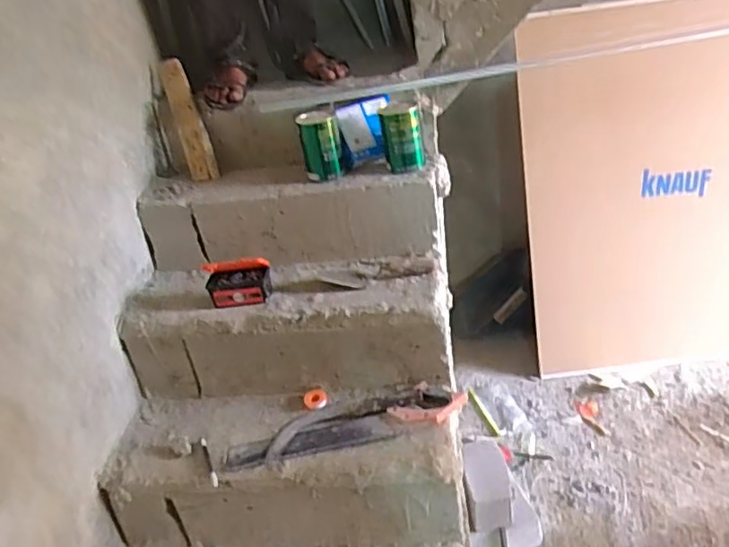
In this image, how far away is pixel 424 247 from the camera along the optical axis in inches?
59.26

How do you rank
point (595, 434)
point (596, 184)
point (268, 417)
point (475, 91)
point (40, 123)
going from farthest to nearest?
point (475, 91), point (596, 184), point (595, 434), point (268, 417), point (40, 123)

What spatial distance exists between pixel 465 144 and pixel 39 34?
167.8 centimetres

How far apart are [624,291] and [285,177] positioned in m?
1.292

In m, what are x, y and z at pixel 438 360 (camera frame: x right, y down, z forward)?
(0.168, 0.197, 1.348)

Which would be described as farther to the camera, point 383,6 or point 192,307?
point 383,6

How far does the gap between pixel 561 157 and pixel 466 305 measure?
769 millimetres

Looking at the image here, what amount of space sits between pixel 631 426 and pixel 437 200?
1001 millimetres

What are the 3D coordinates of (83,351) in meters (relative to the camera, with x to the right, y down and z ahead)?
(-0.579, 0.162, 1.256)

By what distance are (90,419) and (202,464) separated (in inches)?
9.83

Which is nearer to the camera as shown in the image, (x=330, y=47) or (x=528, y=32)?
(x=528, y=32)

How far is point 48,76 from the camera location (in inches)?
47.46

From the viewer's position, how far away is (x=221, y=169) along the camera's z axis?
166.9 cm

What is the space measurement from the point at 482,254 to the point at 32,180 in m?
1.904

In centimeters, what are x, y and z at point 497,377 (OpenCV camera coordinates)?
(47.6, 37.4, 213.9)

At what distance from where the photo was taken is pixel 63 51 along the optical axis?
126.6 cm

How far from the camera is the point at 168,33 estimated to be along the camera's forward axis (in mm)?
1776

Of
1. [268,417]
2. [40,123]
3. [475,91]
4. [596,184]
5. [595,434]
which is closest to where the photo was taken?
[40,123]

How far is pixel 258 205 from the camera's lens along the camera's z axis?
1488 millimetres

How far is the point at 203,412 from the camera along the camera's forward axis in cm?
145.3

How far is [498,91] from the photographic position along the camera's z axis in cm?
237.7

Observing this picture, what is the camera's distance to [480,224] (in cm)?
261.9

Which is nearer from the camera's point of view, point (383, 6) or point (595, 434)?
point (595, 434)
